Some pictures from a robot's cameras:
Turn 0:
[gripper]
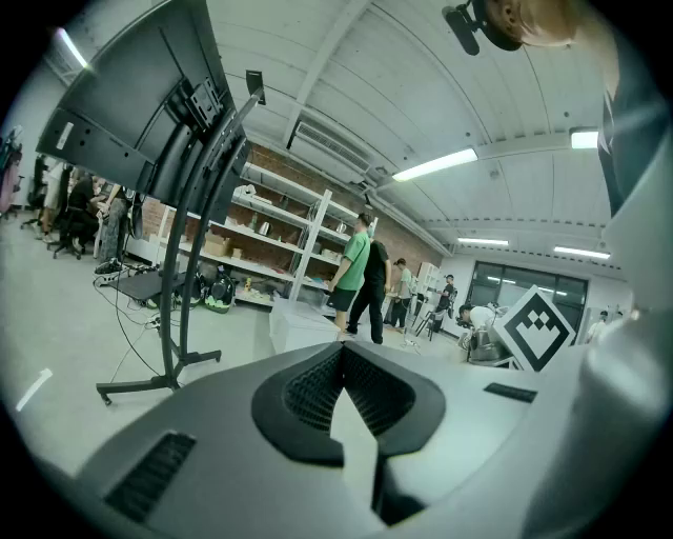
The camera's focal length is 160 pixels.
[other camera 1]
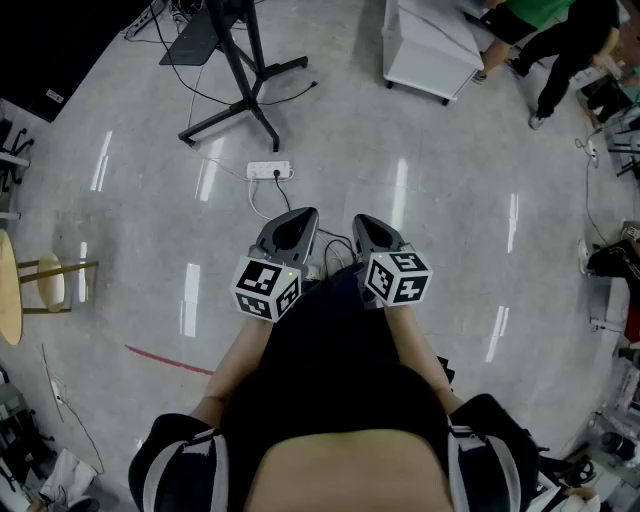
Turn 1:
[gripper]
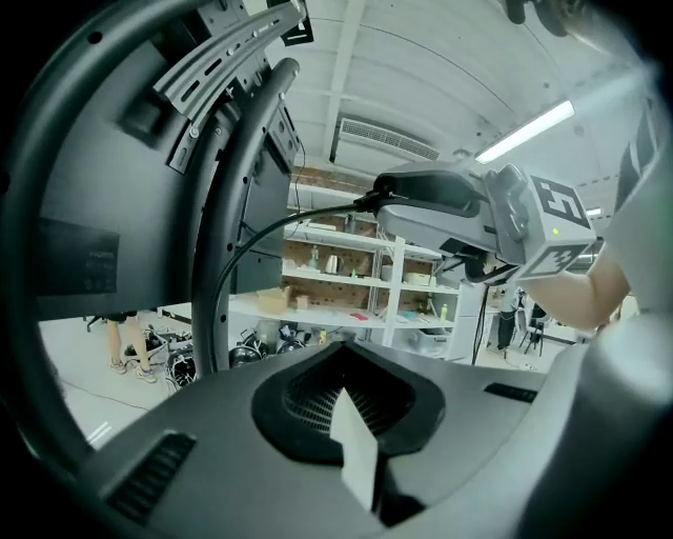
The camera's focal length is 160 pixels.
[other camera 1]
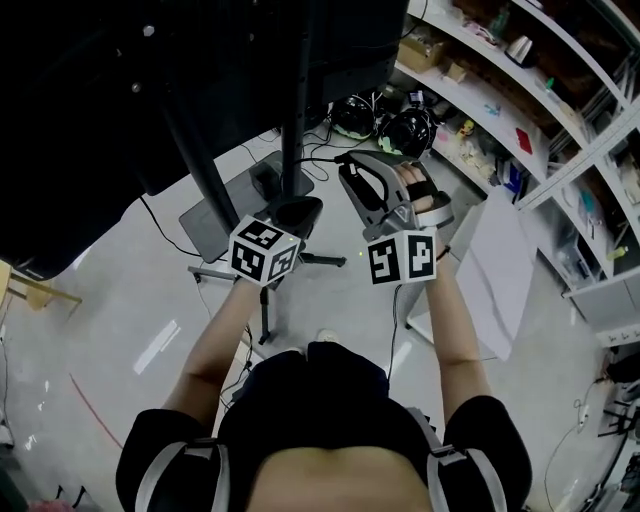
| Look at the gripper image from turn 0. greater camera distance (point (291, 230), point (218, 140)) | Point (291, 230) |
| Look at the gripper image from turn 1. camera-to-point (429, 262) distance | 8ft |
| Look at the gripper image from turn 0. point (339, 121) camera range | 6ft |
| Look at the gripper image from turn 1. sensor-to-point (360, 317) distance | 6ft |
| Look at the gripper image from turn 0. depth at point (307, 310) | 6ft |
